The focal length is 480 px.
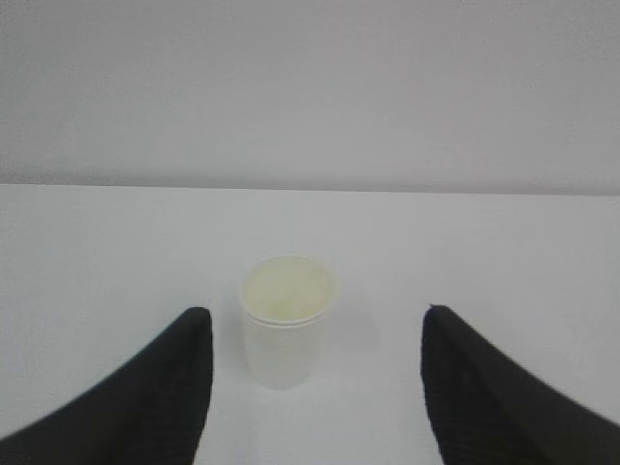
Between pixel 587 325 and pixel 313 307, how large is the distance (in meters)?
0.28

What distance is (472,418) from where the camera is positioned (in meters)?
0.09

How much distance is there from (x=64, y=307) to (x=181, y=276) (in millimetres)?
99

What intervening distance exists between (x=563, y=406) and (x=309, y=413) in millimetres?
302

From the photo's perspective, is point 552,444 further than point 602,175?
No

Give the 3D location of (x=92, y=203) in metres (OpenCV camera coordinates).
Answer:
(-0.238, -0.014, 0.525)

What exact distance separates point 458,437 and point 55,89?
1.766 ft

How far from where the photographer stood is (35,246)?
46.1cm

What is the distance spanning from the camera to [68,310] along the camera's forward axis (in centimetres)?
40.2

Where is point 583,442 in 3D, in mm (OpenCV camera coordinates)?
(38, 31, 66)

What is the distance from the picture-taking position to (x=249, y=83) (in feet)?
1.70

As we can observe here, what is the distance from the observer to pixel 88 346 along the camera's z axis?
0.38 m

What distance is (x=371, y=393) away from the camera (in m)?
0.37

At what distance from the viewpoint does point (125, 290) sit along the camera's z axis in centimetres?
42.9

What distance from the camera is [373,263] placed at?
1.623 ft

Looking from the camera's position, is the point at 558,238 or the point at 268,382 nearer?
the point at 268,382

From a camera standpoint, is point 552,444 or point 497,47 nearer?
point 552,444
